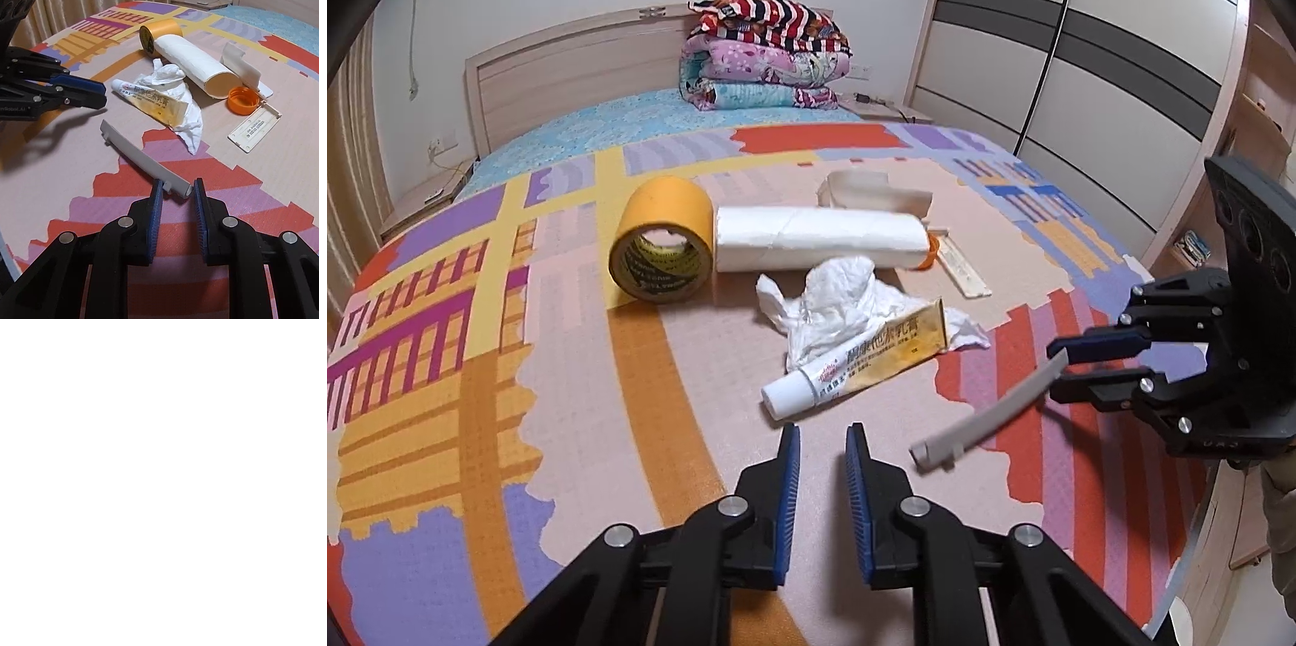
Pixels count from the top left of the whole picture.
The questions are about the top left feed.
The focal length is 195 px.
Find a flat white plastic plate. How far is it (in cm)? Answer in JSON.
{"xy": [256, 129], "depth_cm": 16.8}
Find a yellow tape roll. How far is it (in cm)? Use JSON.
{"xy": [159, 34], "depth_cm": 20.9}
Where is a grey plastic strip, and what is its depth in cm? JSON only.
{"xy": [147, 159], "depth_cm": 13.8}
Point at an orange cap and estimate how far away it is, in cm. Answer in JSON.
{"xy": [243, 100], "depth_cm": 18.1}
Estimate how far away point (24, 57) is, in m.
0.143
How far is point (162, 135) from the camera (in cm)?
16.7
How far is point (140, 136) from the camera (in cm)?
16.7
